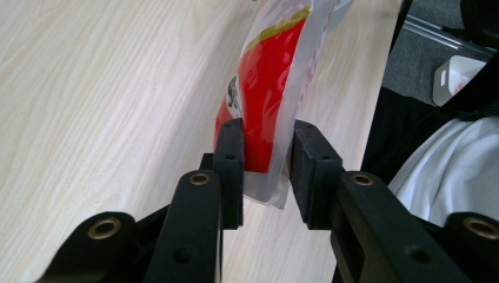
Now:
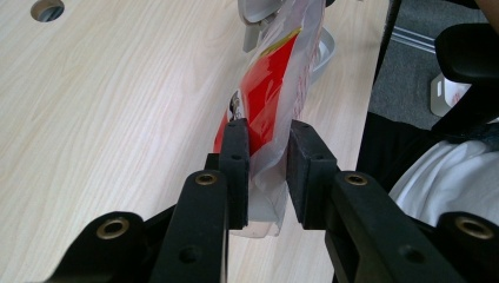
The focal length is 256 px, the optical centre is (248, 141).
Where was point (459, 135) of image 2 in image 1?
[473, 111]
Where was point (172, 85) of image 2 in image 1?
[168, 34]
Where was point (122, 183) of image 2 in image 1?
[106, 137]
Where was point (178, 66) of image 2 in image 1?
[175, 14]
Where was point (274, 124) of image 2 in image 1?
moved
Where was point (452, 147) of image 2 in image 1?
[467, 124]
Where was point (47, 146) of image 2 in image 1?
[19, 92]
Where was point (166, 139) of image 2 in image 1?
[159, 92]
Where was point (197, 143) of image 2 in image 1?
[193, 98]
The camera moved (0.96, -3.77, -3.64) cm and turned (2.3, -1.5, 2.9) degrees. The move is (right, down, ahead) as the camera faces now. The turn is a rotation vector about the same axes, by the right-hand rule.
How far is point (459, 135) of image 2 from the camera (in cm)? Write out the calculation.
Same point in image 1: (473, 111)
Lens distortion: small
Corrected for the turn = (473, 111) rotated by (-2.3, 1.5, -2.9) degrees = (482, 109)
Parallax in y = 109 - 135 = -26 px
Pixels from centre = 109 - 141 = -32 px
Depth = (focal length · move down - pixels from centre · move ahead) / parallax = (256 · (-3.77) - (-32) · (-3.64)) / (-26) = (-965.12 - 116.48) / (-26) = -1081.6 / (-26) = 41.6 cm
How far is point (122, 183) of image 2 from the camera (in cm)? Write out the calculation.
Same point in image 1: (106, 137)
Lens distortion: small
Corrected for the turn = (106, 137) rotated by (-2.3, 1.5, -2.9) degrees = (115, 154)
Parallax in y = 154 - 183 = -29 px
Pixels from centre = 154 - 141 = 13 px
Depth = (focal length · move down - pixels from centre · move ahead) / parallax = (256 · (-3.77) - 13 · (-3.64)) / (-29) = (-965.12 - (-47.32)) / (-29) = -917.8 / (-29) = 31.6 cm
